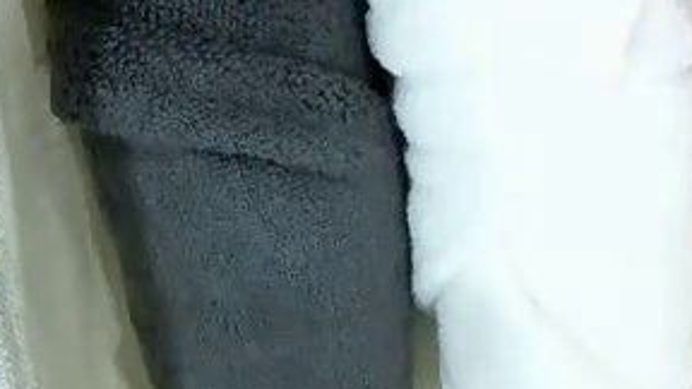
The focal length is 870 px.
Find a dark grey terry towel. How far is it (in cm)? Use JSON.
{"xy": [212, 66], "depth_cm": 17.3}
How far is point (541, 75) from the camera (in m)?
0.167
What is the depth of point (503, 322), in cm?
20.0
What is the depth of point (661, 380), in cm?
21.0
